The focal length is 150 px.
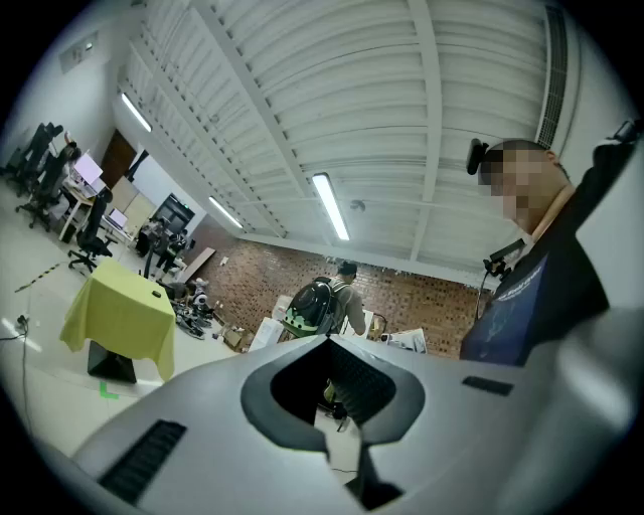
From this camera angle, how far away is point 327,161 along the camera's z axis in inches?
73.70

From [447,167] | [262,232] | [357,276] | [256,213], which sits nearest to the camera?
[447,167]

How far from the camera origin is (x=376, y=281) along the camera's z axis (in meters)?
2.709

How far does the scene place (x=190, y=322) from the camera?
2127 mm

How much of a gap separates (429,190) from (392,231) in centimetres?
113.6

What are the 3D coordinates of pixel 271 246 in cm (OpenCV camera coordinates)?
(-160.9, -32.4, 418.2)

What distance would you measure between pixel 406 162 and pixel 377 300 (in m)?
2.118

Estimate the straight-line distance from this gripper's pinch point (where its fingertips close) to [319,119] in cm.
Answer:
208.1

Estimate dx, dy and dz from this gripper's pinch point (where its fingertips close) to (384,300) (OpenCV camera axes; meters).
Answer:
(0.979, 0.673, 2.372)

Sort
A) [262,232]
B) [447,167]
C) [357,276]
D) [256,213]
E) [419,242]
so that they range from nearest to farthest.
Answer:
[447,167] < [419,242] < [357,276] < [256,213] < [262,232]

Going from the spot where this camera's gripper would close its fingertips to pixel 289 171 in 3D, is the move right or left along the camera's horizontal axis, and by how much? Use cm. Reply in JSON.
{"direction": "left", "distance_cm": 56.2}

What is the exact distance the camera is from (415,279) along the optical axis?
8.143ft

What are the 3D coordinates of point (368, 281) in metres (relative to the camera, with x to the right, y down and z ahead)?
(0.766, 0.427, 2.757)

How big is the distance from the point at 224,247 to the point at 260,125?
4907mm

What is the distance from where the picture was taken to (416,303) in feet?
7.459

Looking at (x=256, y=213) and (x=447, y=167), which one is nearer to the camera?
(x=447, y=167)

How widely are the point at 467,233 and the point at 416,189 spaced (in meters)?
1.127

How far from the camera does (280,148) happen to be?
1.706 m

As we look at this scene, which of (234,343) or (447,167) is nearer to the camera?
(447,167)

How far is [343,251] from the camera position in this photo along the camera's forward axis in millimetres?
3243

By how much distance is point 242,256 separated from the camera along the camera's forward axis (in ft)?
14.524

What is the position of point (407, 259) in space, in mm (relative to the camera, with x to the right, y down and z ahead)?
(1519, 15, 2719)

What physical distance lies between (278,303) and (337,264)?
1440 millimetres

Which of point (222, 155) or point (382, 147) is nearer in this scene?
point (382, 147)

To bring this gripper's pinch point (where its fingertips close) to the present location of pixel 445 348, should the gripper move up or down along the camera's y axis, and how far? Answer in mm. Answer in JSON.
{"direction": "down", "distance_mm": 1326}

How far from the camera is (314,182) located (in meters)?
1.723

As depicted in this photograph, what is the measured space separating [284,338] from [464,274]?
3557 mm
